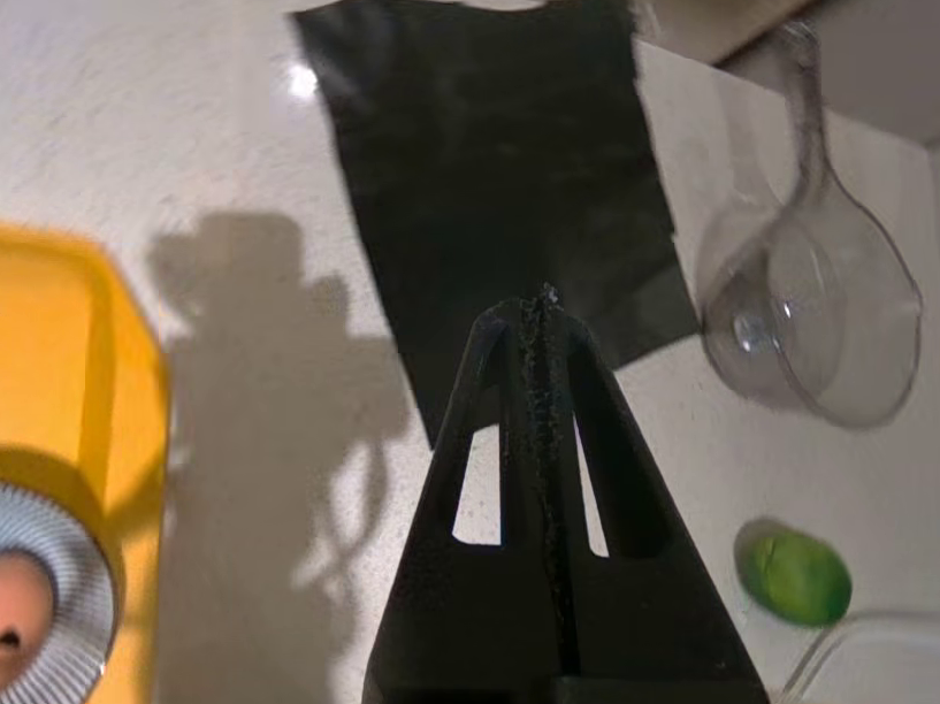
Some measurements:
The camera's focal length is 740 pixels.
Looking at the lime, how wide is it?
Approx. 3.4 in.
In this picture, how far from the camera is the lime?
Approx. 19.8 in.
